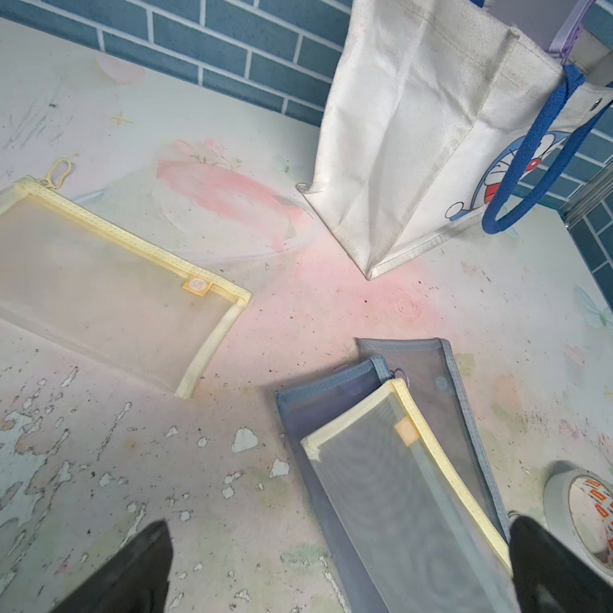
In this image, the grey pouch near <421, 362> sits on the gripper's right.
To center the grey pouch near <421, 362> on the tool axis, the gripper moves 3.5 inches right and 4.7 inches down.
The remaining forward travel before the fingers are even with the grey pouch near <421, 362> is 10.4 inches.
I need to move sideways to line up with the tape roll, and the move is 10.5 inches right.
